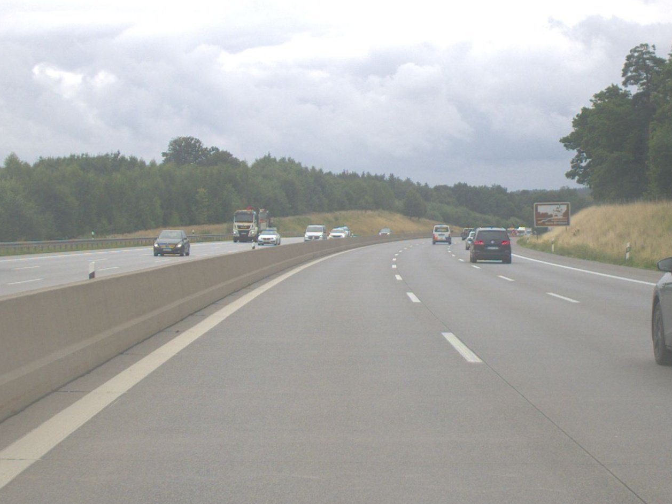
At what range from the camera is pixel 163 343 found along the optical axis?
23.4 metres

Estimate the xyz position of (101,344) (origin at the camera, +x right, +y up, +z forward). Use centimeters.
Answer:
(-248, -98, 1942)

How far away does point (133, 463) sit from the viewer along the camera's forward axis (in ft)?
38.6

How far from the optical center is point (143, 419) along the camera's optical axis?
1446 centimetres

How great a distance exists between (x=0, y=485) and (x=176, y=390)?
6252 millimetres

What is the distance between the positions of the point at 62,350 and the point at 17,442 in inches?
169

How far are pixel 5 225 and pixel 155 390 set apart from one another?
60640 millimetres

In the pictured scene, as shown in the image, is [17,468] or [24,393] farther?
[24,393]

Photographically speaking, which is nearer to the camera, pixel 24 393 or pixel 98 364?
pixel 24 393

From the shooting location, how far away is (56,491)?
10503 millimetres

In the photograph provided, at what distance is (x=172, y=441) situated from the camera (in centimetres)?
1304

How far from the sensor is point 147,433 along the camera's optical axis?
44.1ft

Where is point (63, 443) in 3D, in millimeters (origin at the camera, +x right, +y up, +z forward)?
(-1902, -1331, 12794)

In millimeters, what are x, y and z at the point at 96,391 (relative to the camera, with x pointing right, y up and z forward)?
(-2197, -1268, 16790)

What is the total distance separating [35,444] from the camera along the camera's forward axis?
12735 millimetres

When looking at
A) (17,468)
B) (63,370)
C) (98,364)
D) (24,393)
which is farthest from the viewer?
(98,364)

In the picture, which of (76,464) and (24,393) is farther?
(24,393)

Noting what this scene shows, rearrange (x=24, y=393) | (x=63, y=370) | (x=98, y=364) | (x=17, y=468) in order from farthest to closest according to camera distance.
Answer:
1. (x=98, y=364)
2. (x=63, y=370)
3. (x=24, y=393)
4. (x=17, y=468)

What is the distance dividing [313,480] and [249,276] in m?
32.6

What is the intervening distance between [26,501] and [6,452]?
87.5 inches

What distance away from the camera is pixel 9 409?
45.9 feet

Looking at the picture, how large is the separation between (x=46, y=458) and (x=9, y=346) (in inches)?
112

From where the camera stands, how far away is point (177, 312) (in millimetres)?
27121
